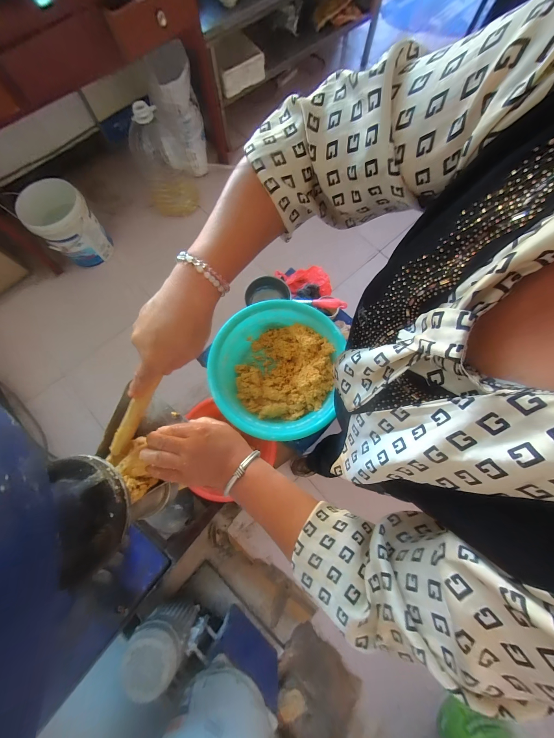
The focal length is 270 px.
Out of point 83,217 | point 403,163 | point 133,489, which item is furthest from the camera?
point 83,217

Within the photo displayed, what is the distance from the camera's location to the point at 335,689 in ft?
4.02

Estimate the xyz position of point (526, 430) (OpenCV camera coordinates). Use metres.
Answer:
(0.136, 0.034, 0.145)

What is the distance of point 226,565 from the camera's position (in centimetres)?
127.7

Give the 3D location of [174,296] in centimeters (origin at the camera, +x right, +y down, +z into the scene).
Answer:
(-10.3, -7.2, 26.7)

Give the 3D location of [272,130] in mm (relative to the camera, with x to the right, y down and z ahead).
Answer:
(-5, -239, 267)

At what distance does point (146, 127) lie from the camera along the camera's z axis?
1459mm

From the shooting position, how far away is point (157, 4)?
108.6 cm

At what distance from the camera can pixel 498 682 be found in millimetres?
182

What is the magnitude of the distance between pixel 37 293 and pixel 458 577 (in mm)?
2279

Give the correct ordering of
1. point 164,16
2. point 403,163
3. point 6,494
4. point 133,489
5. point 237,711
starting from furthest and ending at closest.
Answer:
point 164,16 → point 237,711 → point 133,489 → point 403,163 → point 6,494

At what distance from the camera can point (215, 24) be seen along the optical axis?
130.6 cm

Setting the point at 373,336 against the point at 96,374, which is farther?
the point at 96,374

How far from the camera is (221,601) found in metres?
1.24

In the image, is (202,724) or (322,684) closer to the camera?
(202,724)

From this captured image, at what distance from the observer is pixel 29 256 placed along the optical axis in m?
1.68

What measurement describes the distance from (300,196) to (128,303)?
1961 mm

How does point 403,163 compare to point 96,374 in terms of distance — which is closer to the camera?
point 403,163

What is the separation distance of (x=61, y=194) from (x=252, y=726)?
2.40 meters

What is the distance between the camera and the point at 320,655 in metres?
1.26

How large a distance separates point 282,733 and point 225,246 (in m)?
1.97

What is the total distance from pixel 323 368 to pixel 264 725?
1074mm

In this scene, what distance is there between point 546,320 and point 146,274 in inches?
84.99
